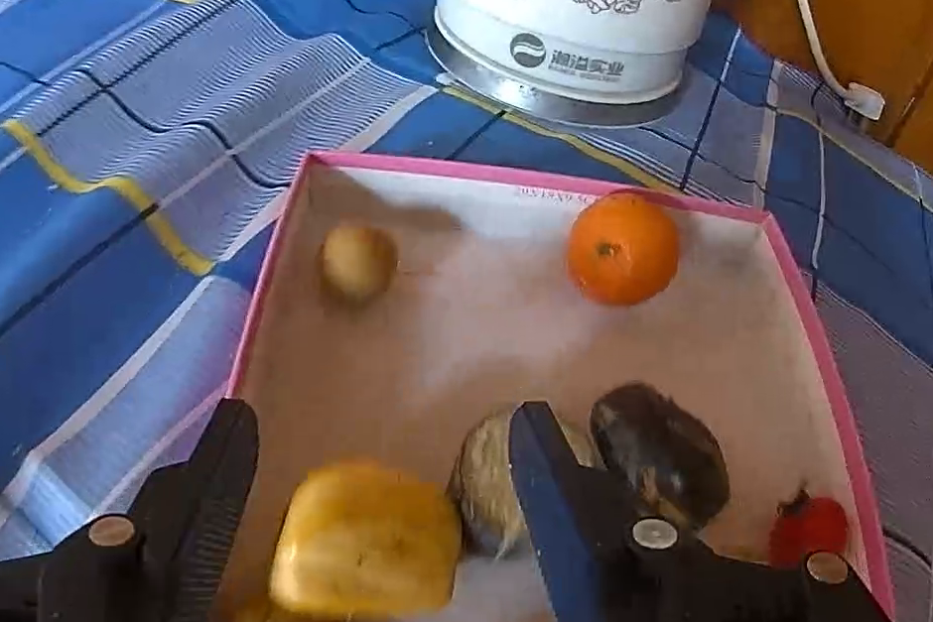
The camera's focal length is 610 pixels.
Which of the two, the small orange at pixel 618,247 or the small brown round fruit at pixel 355,262, is physically smaller? small brown round fruit
For the small brown round fruit at pixel 355,262, the stationary target, which direction must the small orange at pixel 618,247 be moved horizontally in the image? left
Given the location of the dark fruit at pixel 661,455, what camera-frame translation (left/right, up/down, forward/back) would bring the pink tray at pixel 816,350 to it? Give it in meters. 0.079 left, 0.016 down and 0.035 back
right or left: to end up in the horizontal centre of the frame, which way does the small red fruit at pixel 808,529 move? left
Which vertical direction in the image is the small orange at pixel 618,247 from the dark fruit at pixel 661,455? Answer up or down. up
Should the small red fruit at pixel 808,529 go down or up in the frame in order to reach the small brown round fruit at pixel 355,262? up
